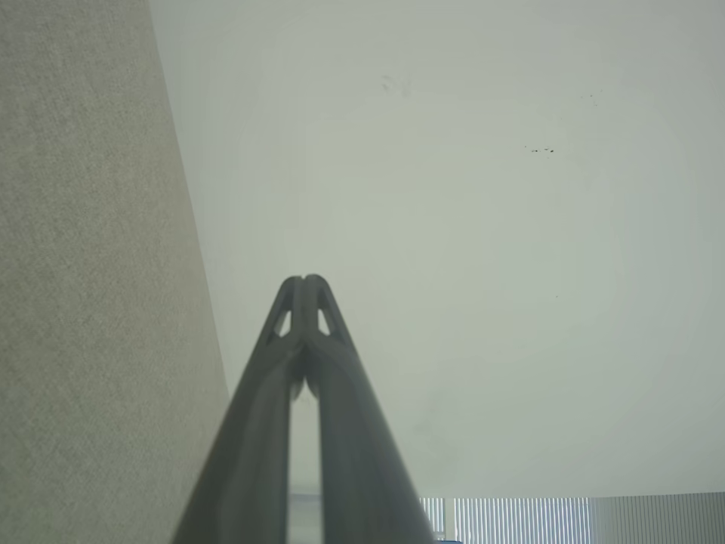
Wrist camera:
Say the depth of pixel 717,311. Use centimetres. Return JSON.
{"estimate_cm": 72.2}

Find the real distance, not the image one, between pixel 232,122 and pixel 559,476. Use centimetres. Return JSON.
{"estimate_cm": 106.1}

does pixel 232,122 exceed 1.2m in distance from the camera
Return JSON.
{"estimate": false}

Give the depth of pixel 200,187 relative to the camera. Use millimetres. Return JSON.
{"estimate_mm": 585}

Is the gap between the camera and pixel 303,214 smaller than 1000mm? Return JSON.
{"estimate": true}

